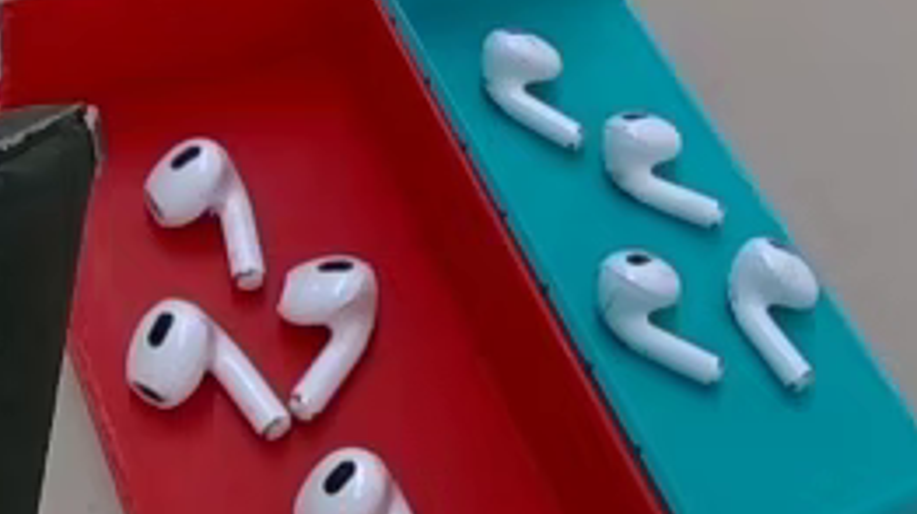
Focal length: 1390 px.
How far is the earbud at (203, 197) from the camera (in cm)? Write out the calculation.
True span ~ 2.8 cm
Opposite edges: (163, 158), (265, 259)
Span in the image = sqrt((265 - 163)**2 + (259 - 158)**2) = 144 px
Distance from the camera = focal length * true span / span in the image = 1390 * 2.8 / 144 = 27.0 cm
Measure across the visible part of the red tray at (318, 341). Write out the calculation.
True span ~ 8.1 cm
Opposite edges: (96, 418), (526, 270)
Span in the image = sqrt((526 - 96)**2 + (418 - 270)**2) = 455 px
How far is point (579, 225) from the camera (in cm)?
29.4
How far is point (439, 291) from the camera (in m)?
0.272
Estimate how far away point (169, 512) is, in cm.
23.2
